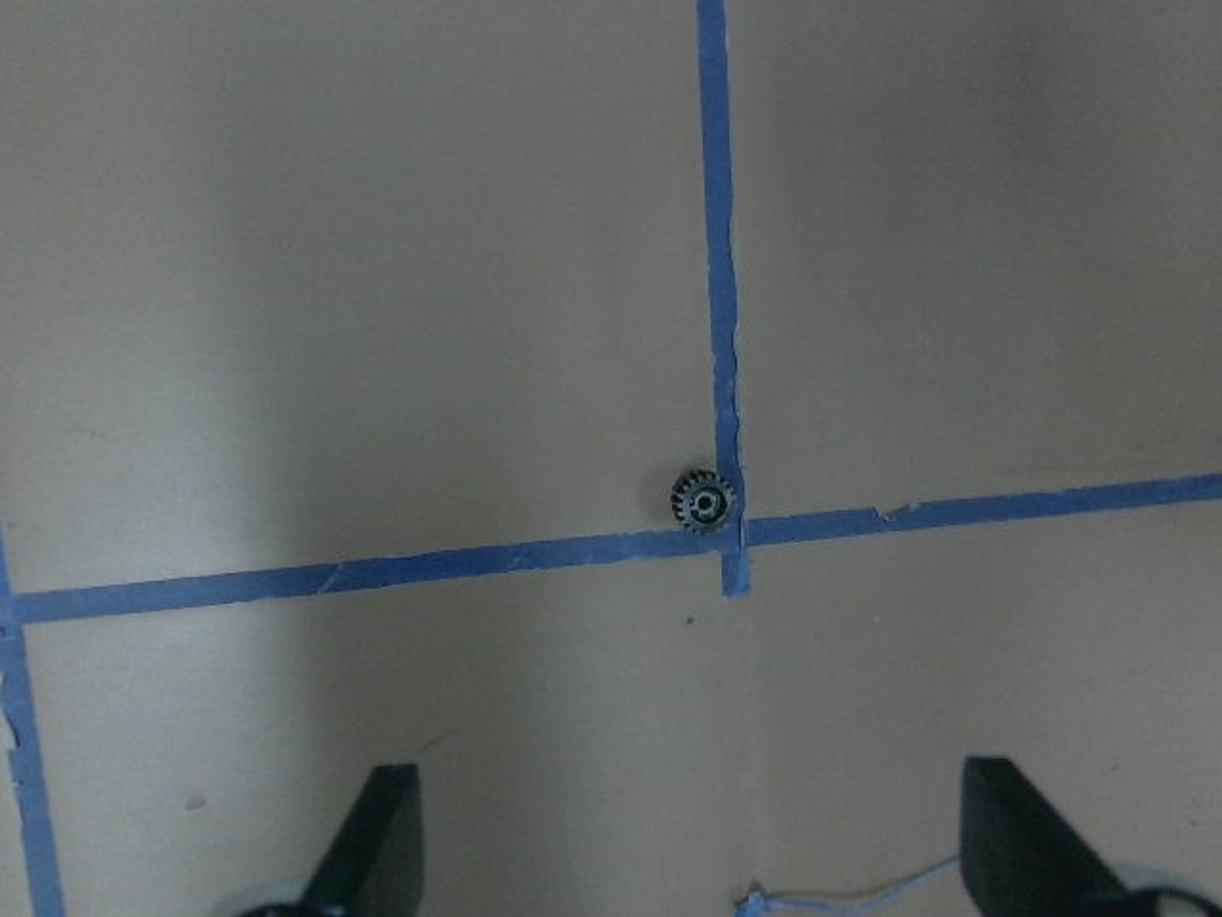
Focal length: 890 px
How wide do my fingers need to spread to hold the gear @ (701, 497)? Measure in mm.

I'd say 22 mm.

